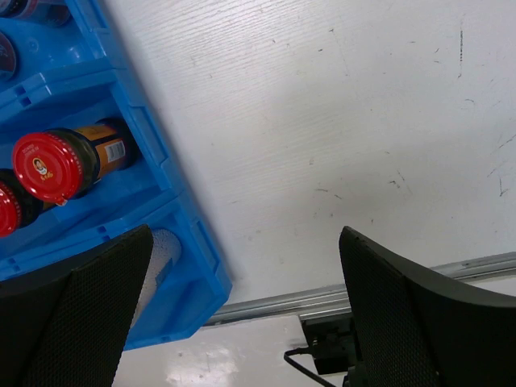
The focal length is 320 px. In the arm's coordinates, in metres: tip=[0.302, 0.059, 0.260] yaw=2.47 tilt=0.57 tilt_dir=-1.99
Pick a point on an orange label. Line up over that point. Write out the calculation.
Orange label: pixel (95, 132)
Going straight down, the gripper lands at: (286, 144)
Offset right in the image ≈ -0.196 m
Offset up in the image ≈ 0.020 m
Image right, in the arm's axes = (cos(yaw), sin(yaw)) = (cos(2.47), sin(2.47)) = (-0.783, 0.622)
Image up, in the arm's axes = (-sin(yaw), cos(yaw)) = (-0.622, -0.783)
Move = offset right × image right + offset up × image up = -0.196 × (-0.783, 0.622) + 0.020 × (-0.622, -0.783) = (0.141, -0.138) m
New position = tip + move = (0.302, 0.059) + (0.141, -0.138) = (0.443, -0.079) m
Distance to move = √(0.141² + (-0.138)²) = 0.197 m
Already lined up (within 0.02 m)? 0.197 ≥ 0.02, so no
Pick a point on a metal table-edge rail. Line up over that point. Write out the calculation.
Metal table-edge rail: pixel (328, 300)
Going straight down, the gripper lands at: (286, 144)
Offset right in the image ≈ 0.068 m
Offset up in the image ≈ -0.225 m
Image right, in the arm's axes = (cos(yaw), sin(yaw)) = (cos(2.47), sin(2.47)) = (-0.783, 0.622)
Image up, in the arm's axes = (-sin(yaw), cos(yaw)) = (-0.622, -0.783)
Move = offset right × image right + offset up × image up = 0.068 × (-0.783, 0.622) + (-0.225) × (-0.622, -0.783) = (0.087, 0.218) m
New position = tip + move = (0.302, 0.059) + (0.087, 0.218) = (0.389, 0.277) m
Distance to move = √(0.087² + 0.218²) = 0.235 m
Already lined up (within 0.02 m)? 0.235 ≥ 0.02, so no
